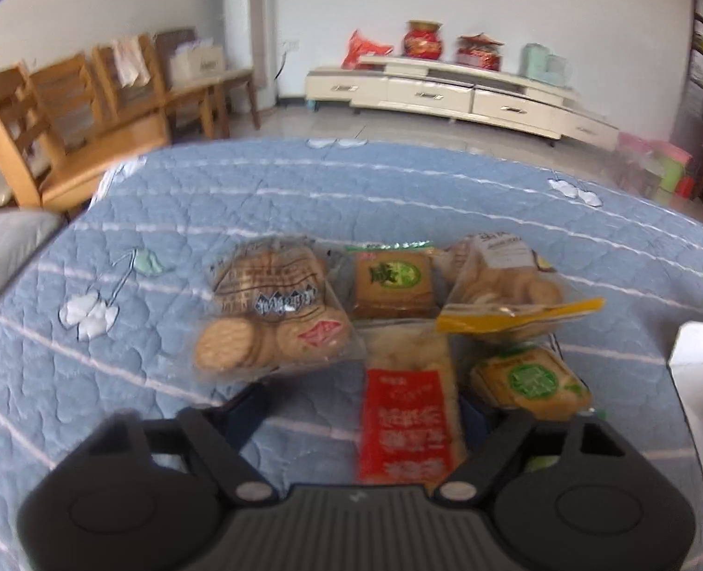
From the viewpoint of this photo, the red-labelled packet seen at column 406, row 429 is 115mm away.
The range from the camera to the spot at column 511, row 324 is 132mm.
From the lens, the spot at column 201, row 34 is about 1793mm away.
The scene depth at the spot at column 323, row 85 is 2191mm.
Along the optical axis, the spot at column 550, row 91 lies beyond the spot at column 125, row 261 by 1576mm.
Along the camera's viewing axis, the spot at column 234, row 376 is 133mm out.
The distance from the camera to the spot at column 340, row 277 is 200mm.
